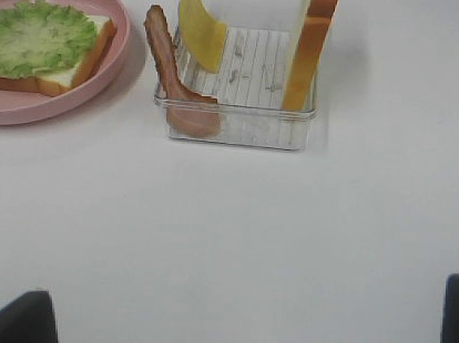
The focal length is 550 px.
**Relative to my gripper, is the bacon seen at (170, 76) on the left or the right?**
Left.

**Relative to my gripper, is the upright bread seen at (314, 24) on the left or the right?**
Right.

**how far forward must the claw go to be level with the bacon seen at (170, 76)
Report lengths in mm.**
354 millimetres.

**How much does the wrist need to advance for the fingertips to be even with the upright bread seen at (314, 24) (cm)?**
33.7 centimetres.

